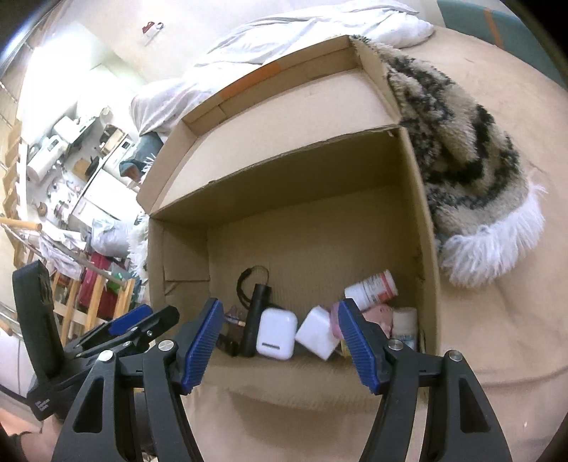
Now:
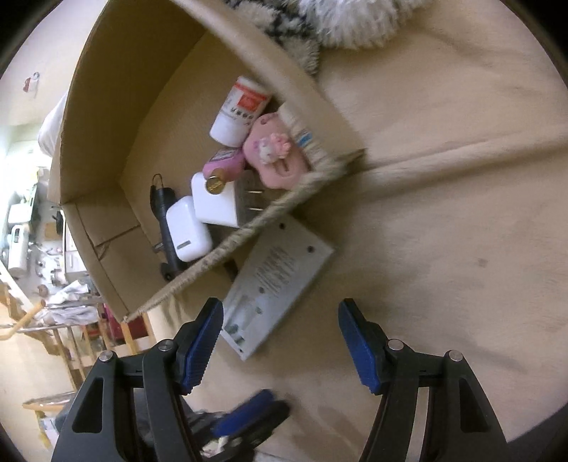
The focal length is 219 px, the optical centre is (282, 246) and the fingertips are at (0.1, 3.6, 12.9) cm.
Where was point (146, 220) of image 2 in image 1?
[223, 286]
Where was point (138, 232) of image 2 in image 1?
[205, 287]
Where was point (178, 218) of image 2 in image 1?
[274, 323]
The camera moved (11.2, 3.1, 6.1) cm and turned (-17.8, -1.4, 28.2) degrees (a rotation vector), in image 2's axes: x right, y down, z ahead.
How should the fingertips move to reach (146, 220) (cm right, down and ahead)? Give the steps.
Match in image 1: (223, 286)
Lens distortion: too large to triangulate
Depth ~ 24.7 cm
Right of the camera ~ -18.0 cm
Down from the camera ~ -3.4 cm
From the fingertips = (right, down, depth) - fingertips = (-18.0, -3.4, 24.7) - (0.1, 3.6, 12.9) = (-18.1, -7.0, 11.8) cm
If I closed now, would that point be between the fingertips? no
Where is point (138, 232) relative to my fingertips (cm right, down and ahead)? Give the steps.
Match in image 1: (205, 287)
Lens distortion: too large to triangulate
Depth ~ 25.5 cm
Right of the camera ~ -19.9 cm
Down from the camera ~ -1.9 cm
From the fingertips = (right, down, depth) - fingertips = (-19.9, -1.9, 25.5) - (0.1, 3.6, 12.9) = (-20.0, -5.5, 12.6) cm
If I closed now, would that point be between the fingertips? no
